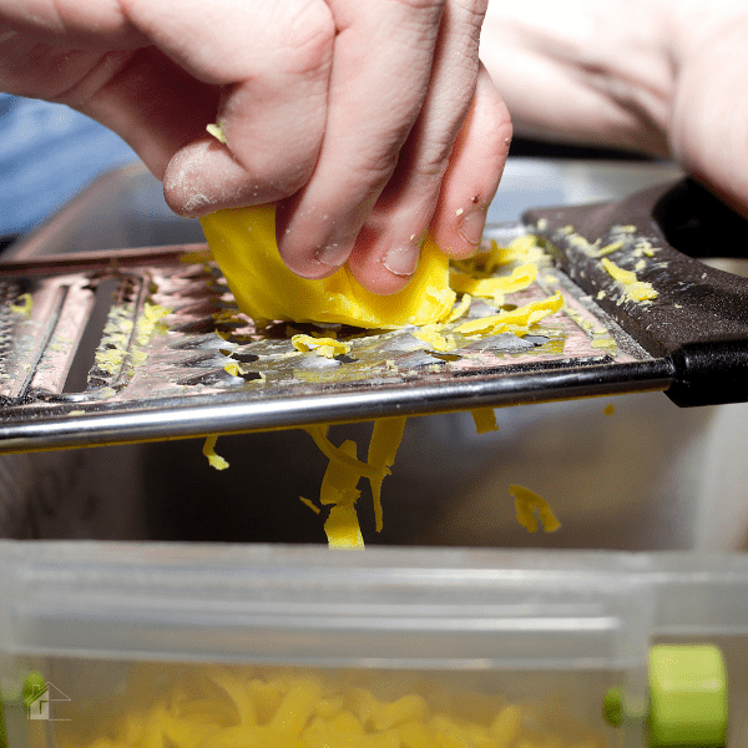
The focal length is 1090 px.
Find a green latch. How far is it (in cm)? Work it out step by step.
Pixel: (681, 697)
Opposite edges: (613, 726), (723, 662)
Size in pixels = sqrt((723 - 613)**2 + (726 - 662)**2) = 127 px
Real size ~ 2.9 cm
Depth = focal length * real size / size in pixels = 1090 * 2.9 / 127 = 24.9 cm
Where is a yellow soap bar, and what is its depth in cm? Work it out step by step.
Pixel: (326, 294)
Opposite edges: (211, 249), (448, 312)
Size in pixels = sqrt((448 - 211)**2 + (312 - 249)**2) = 245 px
Real size ~ 7.3 cm
Depth = focal length * real size / size in pixels = 1090 * 7.3 / 245 = 32.5 cm
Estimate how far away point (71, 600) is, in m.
0.25
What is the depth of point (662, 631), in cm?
25.4
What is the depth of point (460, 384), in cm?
27.9
